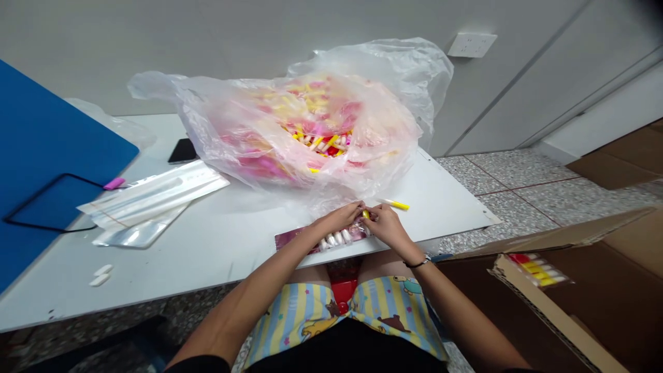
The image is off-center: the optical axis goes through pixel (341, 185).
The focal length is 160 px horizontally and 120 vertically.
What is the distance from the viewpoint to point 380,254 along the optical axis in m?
0.426

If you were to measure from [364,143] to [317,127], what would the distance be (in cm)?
18.1

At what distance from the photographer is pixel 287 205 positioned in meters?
0.404

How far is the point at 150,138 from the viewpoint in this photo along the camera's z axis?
581 millimetres

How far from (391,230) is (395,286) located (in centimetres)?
20.6

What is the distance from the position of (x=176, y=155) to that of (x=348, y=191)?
22.72 inches

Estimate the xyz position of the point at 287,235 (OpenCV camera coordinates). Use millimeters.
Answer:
(-115, 142, 348)

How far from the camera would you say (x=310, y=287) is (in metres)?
0.369

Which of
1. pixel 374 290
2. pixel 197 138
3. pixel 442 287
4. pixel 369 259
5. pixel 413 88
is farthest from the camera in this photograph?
pixel 413 88

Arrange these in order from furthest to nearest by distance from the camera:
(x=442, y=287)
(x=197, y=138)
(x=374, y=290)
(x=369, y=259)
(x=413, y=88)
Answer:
(x=413, y=88) > (x=369, y=259) > (x=374, y=290) > (x=197, y=138) > (x=442, y=287)

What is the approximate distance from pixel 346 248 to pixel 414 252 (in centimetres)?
13.6

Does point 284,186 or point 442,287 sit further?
point 284,186

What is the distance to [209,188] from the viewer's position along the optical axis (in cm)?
42.1

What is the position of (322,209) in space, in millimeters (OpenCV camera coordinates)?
(-39, 62, 324)

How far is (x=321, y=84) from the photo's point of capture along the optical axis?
21.72 inches

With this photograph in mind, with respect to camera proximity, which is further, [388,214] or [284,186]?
[284,186]

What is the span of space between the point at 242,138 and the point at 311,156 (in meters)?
0.145

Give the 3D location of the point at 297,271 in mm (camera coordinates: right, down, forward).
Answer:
(-105, 271, 389)

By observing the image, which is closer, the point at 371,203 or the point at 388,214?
the point at 388,214

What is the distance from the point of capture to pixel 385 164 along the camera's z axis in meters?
0.390

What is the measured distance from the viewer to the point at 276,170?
38.2 cm

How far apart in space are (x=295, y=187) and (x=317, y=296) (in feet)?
1.059

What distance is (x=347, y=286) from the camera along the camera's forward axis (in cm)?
45.1
